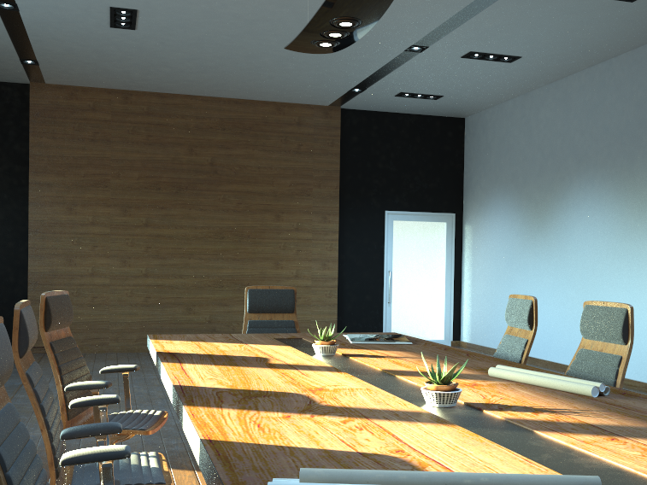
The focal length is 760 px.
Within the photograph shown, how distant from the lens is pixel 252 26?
7845mm

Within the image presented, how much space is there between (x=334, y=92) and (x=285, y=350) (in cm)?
701

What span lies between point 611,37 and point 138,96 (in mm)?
6324

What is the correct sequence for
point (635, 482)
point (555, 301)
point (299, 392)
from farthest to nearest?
point (555, 301) → point (299, 392) → point (635, 482)

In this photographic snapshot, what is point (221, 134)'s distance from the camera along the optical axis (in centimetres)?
1117

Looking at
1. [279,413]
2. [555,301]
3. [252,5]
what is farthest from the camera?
[555,301]

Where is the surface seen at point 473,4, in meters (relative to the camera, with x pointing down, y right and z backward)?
(-2.19, 1.38, -7.09)

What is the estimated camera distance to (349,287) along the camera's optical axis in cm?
1174

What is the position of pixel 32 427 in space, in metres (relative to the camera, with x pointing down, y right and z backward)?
(1.42, -2.24, -5.79)

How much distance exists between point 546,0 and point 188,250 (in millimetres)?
6128

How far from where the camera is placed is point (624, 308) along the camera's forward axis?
374cm

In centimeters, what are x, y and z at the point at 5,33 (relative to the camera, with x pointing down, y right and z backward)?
(-224, -341, -829)

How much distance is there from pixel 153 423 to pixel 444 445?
2.40 metres

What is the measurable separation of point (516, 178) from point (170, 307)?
17.3 ft

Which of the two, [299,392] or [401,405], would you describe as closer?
[401,405]

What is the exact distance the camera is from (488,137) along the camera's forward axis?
11547mm

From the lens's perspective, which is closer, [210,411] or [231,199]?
[210,411]

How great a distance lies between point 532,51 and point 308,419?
7148 millimetres

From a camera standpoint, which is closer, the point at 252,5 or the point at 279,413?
the point at 279,413

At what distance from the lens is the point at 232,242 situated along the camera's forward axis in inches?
440

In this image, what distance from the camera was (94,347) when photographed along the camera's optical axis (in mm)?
10576

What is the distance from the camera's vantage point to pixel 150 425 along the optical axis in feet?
13.1

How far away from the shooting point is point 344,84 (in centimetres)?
1027
